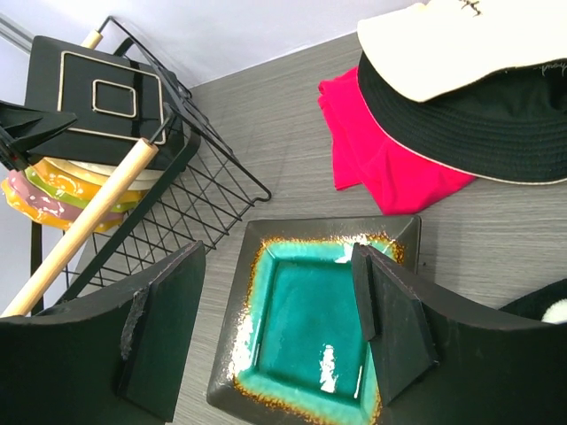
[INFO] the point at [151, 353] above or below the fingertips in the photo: below
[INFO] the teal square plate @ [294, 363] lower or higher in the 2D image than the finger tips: lower
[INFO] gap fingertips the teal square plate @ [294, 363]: 22.6 cm
